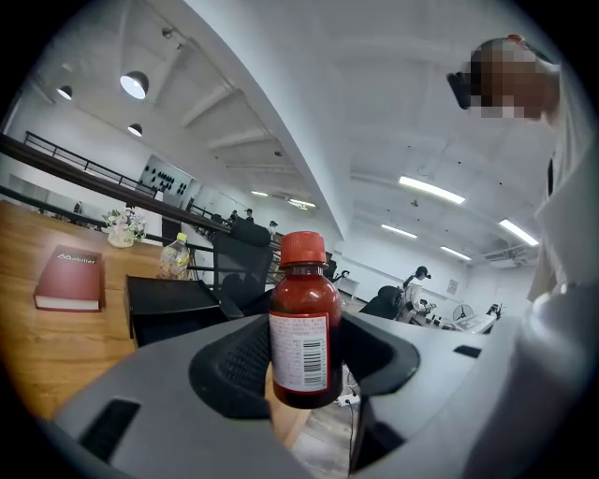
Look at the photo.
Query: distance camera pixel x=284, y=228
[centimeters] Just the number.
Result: 609.8
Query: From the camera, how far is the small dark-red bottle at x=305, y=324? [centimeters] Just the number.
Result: 6.9
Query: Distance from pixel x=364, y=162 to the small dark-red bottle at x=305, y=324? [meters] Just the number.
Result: 3.683
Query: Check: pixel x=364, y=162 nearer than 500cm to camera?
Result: yes
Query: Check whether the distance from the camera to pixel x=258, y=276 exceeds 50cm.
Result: yes
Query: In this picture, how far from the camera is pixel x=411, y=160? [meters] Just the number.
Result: 2.168
